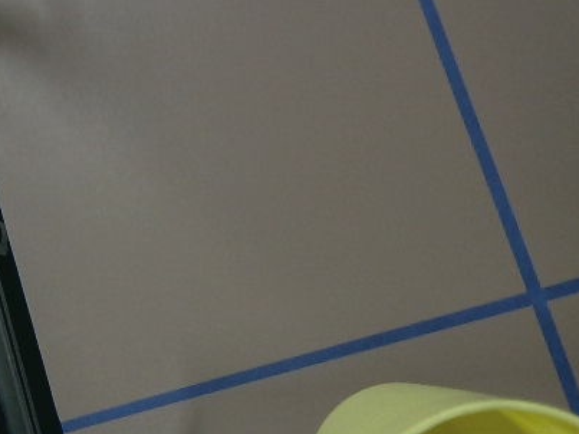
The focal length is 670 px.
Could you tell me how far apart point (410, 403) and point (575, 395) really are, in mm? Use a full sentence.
Point (410, 403) and point (575, 395) sit about 313 millimetres from each other.

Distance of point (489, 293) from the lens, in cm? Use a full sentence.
The camera sees point (489, 293) at a depth of 48.1 centimetres.

